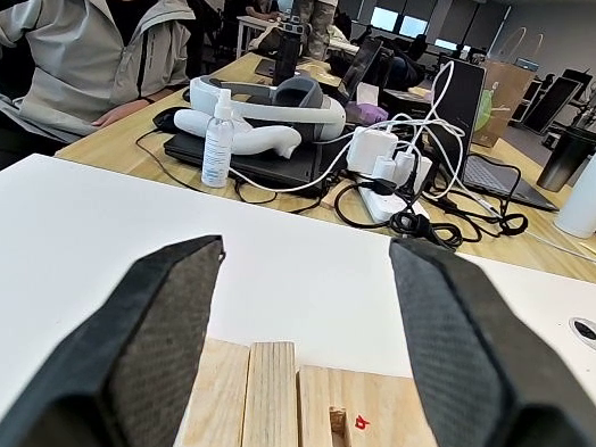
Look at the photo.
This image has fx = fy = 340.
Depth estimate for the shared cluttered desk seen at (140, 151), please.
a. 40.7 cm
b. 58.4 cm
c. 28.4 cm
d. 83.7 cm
b
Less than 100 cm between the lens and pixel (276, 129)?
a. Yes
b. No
a
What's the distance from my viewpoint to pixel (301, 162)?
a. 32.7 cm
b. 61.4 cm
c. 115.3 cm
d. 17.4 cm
b
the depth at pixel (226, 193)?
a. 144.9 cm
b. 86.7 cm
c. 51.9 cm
c
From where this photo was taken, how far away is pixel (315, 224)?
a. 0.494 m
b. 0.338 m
a
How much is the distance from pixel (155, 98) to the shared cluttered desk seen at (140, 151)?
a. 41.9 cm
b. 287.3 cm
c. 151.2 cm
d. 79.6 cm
a
